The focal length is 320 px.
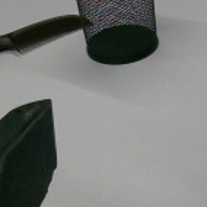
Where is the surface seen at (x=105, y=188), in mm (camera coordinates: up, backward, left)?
(-58, -217, -2)

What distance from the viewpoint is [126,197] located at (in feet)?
0.68

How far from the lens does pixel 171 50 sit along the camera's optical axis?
13.49 inches

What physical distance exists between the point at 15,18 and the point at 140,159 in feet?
1.12

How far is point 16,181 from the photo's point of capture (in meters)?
0.07

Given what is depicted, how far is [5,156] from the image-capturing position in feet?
0.23

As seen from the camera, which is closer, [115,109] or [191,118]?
[191,118]

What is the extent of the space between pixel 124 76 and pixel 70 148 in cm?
10.0

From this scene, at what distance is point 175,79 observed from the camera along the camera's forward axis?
0.30 metres

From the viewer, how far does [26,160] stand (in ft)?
0.26

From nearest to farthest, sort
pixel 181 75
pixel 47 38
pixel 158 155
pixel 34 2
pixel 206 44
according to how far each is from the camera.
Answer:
pixel 158 155, pixel 181 75, pixel 206 44, pixel 47 38, pixel 34 2

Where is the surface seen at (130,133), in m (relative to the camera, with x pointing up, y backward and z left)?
(-0.024, -0.254, -0.022)

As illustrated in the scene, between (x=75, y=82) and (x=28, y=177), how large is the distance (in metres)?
0.25

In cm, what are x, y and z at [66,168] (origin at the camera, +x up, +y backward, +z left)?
(-4.7, -23.9, 2.6)

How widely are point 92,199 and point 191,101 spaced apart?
120 mm

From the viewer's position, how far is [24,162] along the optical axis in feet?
0.26

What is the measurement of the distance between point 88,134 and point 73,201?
2.43 inches

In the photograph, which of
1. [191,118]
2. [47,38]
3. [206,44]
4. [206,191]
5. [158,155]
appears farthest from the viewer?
[47,38]

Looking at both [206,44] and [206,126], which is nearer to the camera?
[206,126]

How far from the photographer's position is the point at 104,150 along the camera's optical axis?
0.24 metres

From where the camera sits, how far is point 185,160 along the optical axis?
22.1 cm

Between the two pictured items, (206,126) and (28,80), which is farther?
(28,80)
